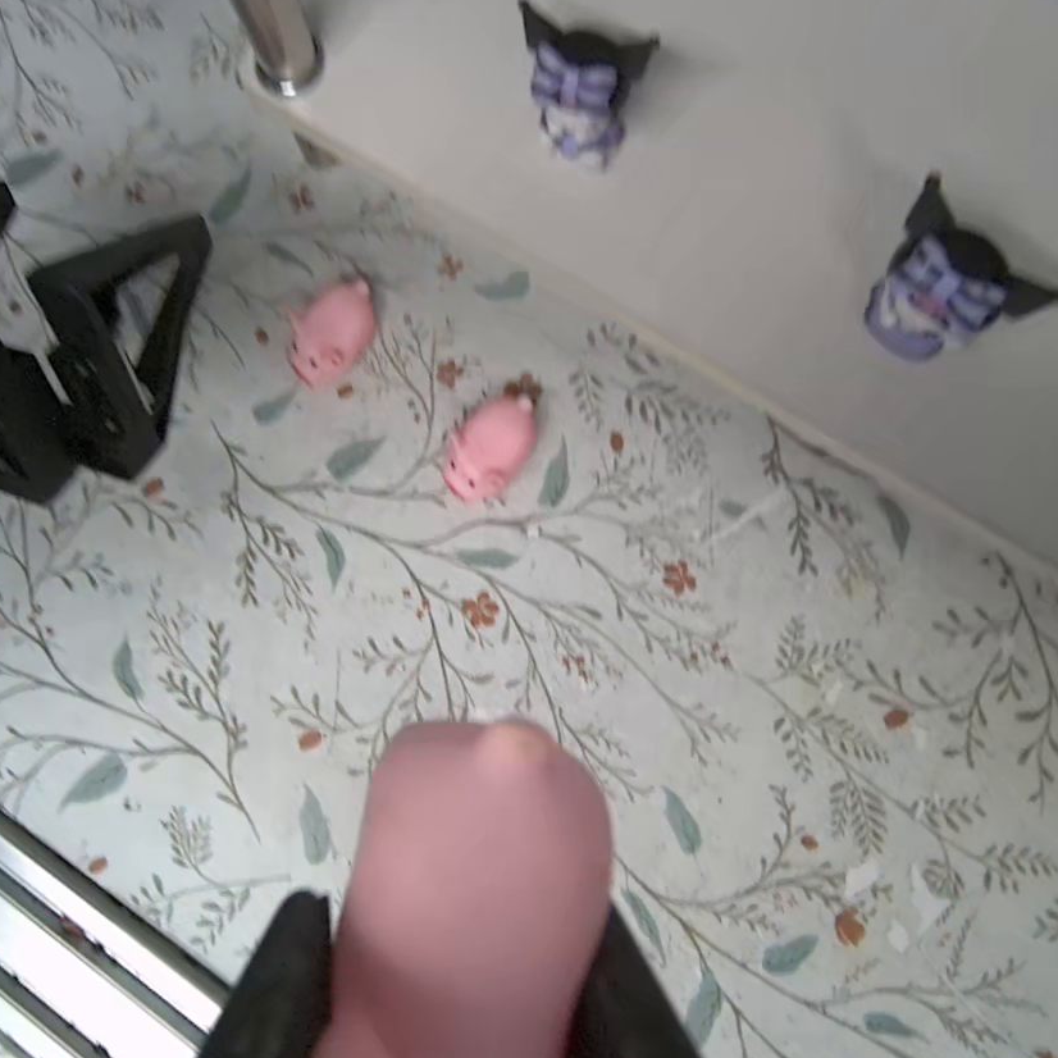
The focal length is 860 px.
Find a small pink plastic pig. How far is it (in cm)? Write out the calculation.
Location: (474, 911)
Endpoints: (331, 977), (586, 976)
Span in pixels = sqrt((586 - 331)^2 + (977 - 976)^2) = 255 px
Actual span ≈ 2.4 cm
Distance from the camera = focal length * actual span / span in pixels = 860 * 2.4 / 255 = 8.1 cm
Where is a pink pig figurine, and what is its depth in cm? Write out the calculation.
Location: (491, 447)
Endpoints: (454, 495), (536, 385)
Span in pixels = sqrt((536 - 454)^2 + (495 - 385)^2) = 137 px
Actual span ≈ 5.7 cm
Distance from the camera = focal length * actual span / span in pixels = 860 * 5.7 / 137 = 35.8 cm
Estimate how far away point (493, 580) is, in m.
0.386
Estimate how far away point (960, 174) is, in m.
0.336
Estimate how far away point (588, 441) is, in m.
0.395
